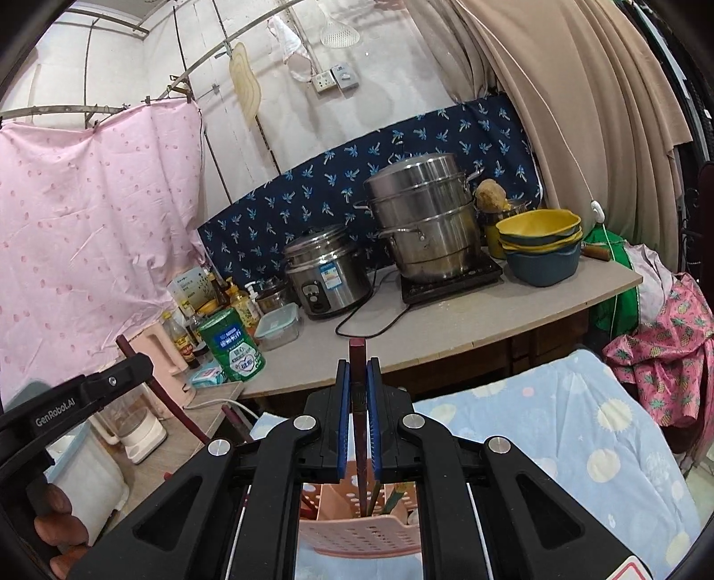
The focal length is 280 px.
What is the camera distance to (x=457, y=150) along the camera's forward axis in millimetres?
873

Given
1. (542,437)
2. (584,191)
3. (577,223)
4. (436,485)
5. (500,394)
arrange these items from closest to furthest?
(436,485), (542,437), (500,394), (577,223), (584,191)

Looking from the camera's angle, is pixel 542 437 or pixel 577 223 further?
pixel 577 223

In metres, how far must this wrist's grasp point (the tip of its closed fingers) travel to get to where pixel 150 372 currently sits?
0.141

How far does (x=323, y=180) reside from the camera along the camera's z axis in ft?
3.196

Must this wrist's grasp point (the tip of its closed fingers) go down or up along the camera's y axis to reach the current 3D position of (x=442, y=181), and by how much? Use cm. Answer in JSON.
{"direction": "up", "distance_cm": 32.1}

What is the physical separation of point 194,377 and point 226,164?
95.2 centimetres

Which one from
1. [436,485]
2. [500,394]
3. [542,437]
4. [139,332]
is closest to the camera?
[436,485]

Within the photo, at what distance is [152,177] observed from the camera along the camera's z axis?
2.644ft

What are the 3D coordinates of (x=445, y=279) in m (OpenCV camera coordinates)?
(0.229, -0.054, 0.707)

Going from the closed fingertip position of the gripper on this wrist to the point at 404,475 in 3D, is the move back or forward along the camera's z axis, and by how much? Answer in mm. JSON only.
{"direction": "back", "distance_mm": 64}

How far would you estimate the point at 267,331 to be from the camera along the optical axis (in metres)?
0.805

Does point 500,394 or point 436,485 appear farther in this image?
point 500,394

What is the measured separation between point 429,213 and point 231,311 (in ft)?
1.864

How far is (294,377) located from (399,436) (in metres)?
0.607

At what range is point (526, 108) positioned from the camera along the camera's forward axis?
2.108 feet

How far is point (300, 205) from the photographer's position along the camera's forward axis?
1.025 meters

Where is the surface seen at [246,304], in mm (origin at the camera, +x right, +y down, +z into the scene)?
(-438, 16, 1022)

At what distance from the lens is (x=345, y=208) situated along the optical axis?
101.2 cm

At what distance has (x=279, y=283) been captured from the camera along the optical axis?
108.9 centimetres

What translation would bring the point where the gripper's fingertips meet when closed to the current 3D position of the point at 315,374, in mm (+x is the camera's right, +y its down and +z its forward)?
(-101, 135, 487)

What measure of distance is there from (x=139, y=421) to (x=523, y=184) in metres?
1.364

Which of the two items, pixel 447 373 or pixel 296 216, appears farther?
pixel 296 216

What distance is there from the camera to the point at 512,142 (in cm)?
75.3

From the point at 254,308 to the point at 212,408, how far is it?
53.6 cm

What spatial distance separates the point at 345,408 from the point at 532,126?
104.5 centimetres

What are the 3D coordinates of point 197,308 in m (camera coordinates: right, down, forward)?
(-0.678, 0.037, 1.024)
